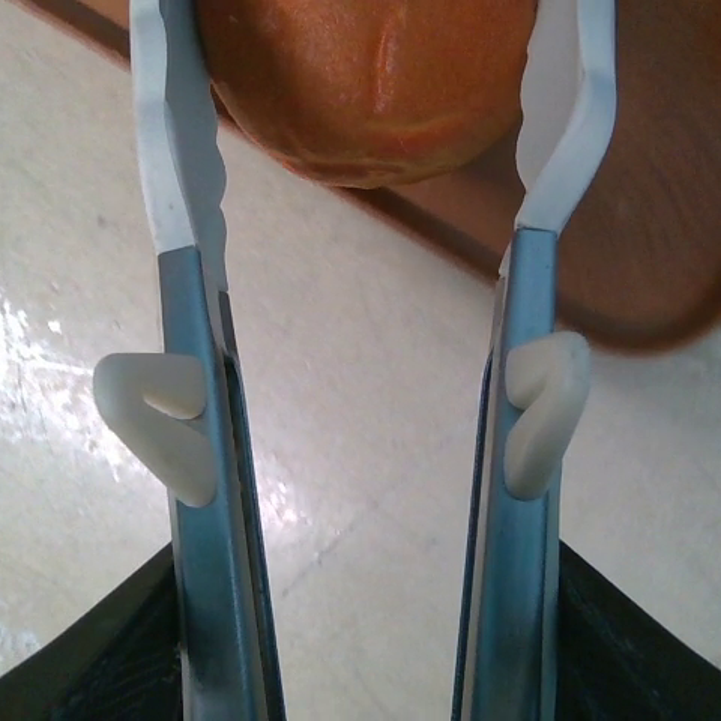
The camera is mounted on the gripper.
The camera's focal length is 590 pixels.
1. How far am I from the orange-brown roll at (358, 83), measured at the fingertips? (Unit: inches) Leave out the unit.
3.4
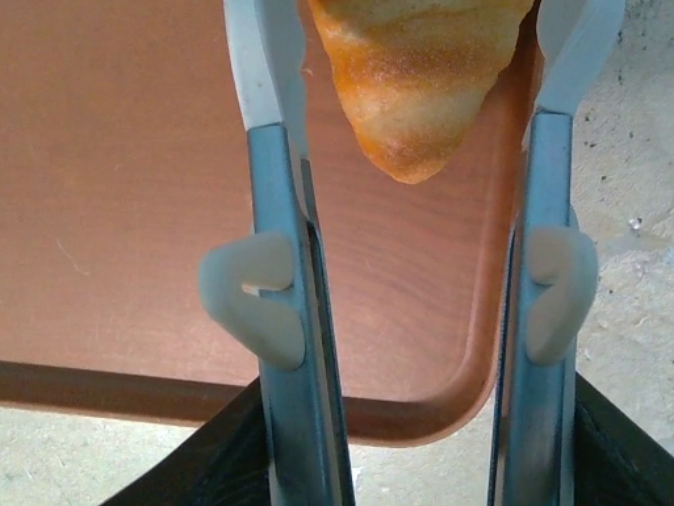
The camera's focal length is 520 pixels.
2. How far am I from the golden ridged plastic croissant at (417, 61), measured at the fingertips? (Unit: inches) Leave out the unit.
3.0
